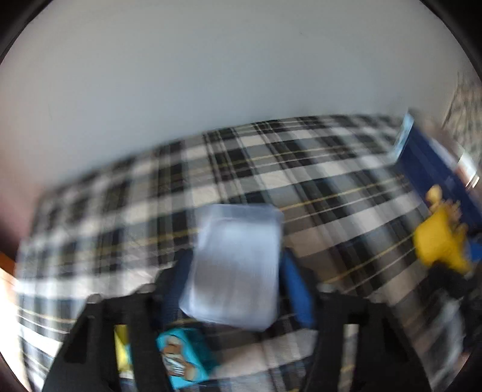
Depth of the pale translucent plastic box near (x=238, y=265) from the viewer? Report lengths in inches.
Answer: I'd say 3.9 in.
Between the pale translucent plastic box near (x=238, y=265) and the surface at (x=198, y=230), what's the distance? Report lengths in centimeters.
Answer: Close to 6.1 cm.
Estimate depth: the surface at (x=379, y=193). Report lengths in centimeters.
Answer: Depth: 15.8 cm.
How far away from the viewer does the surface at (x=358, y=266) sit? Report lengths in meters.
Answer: Roughly 0.117 m.
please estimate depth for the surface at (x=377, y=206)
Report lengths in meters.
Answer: It's roughly 0.148 m from the lens.
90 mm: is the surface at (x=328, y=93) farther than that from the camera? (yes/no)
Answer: Yes.
